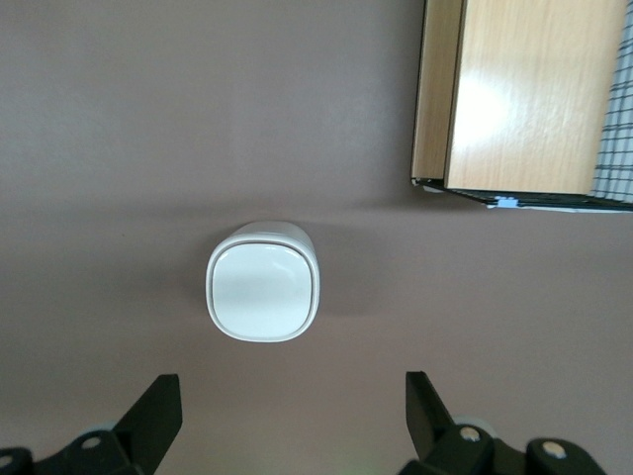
L/R of the lid w.r.t. gripper:
left
the lid along-axis offset from the jaw tips:
11.3 in
